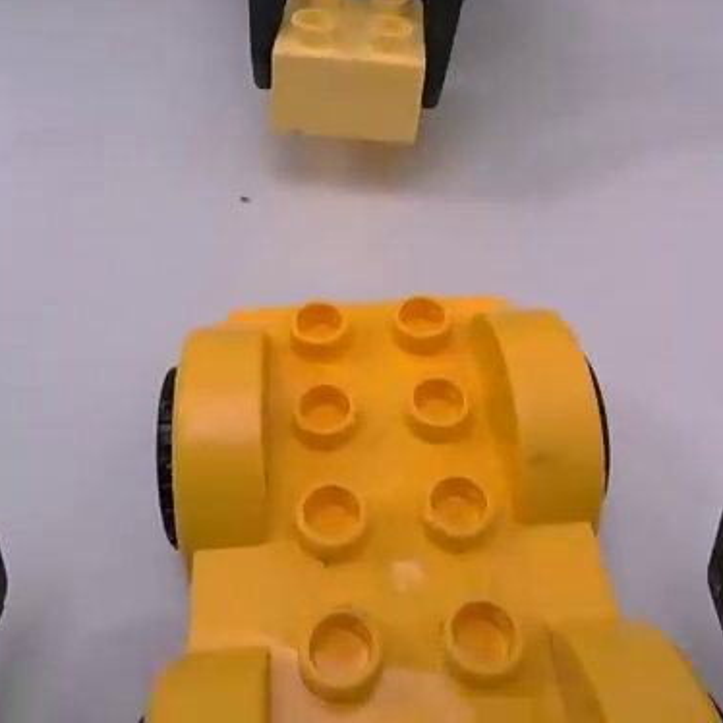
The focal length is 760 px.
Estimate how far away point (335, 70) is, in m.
0.16
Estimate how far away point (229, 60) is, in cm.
22.8
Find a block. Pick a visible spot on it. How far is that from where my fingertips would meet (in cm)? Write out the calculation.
Where the fingertips would meet: pixel (359, 546), depth ≈ 9.5 cm
Block: pixel (348, 55), depth ≈ 15.9 cm
Forward = object depth − fingertip depth = 15.9 − 9.5 = 6.4 cm
Right of the fingertips ≈ -0.2 cm
Down from the fingertips ≈ -7.9 cm
Total distance = √(forward² + right² + down²) = √(6.4² + (-0.2)² + (-7.9)²) = 10.2 cm
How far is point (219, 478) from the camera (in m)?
0.10
